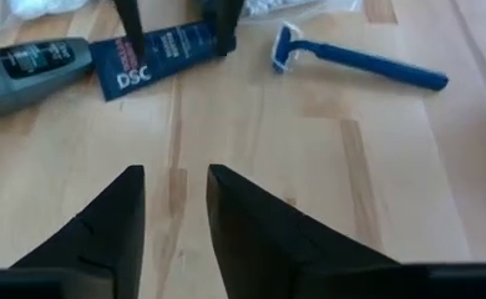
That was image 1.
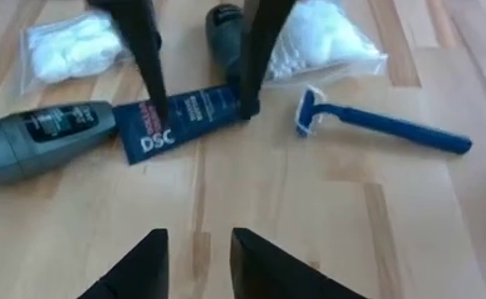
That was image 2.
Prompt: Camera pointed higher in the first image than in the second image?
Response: no

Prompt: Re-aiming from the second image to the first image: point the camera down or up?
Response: down

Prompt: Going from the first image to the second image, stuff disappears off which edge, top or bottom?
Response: bottom

